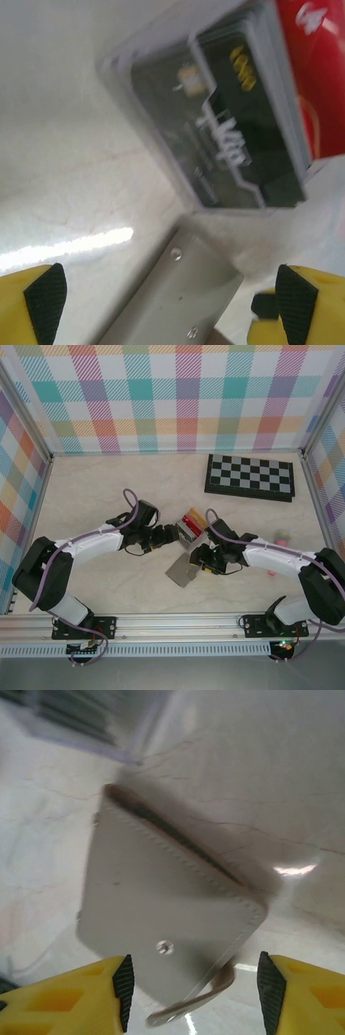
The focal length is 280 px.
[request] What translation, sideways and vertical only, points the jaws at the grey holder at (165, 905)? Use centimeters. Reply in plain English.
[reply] Move the gripper 1.2 centimeters to the left and 0.4 centimeters up.
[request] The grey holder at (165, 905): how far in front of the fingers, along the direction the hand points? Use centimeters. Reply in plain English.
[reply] The grey holder at (165, 905): 3.1 centimeters.
